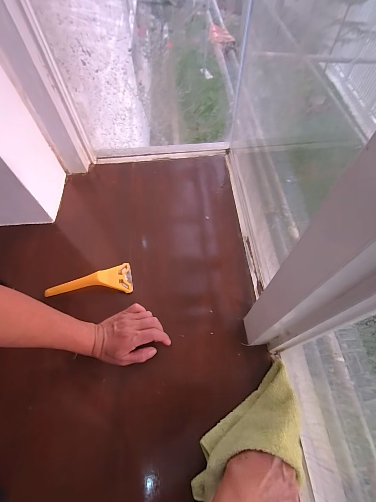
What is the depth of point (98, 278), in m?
0.45
